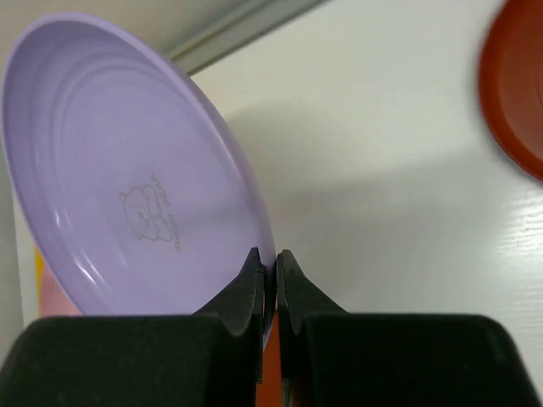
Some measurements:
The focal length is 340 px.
viewer distance to the point at 93,104: 0.167 meters
distance from the point at 341,127 to the point at 93,104: 0.186 meters
the point at 376,294 ↔ the point at 232,156 distance: 0.198 meters
real distance the point at 46,98 to the point at 117,30: 0.084 meters
